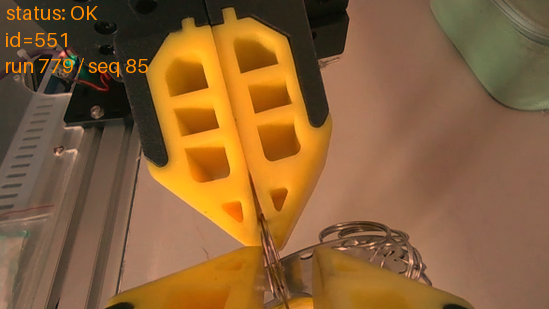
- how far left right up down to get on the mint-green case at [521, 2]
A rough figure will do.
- 22 cm right / 3 cm up
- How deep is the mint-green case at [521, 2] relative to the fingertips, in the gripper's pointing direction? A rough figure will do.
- Roughly 29 cm
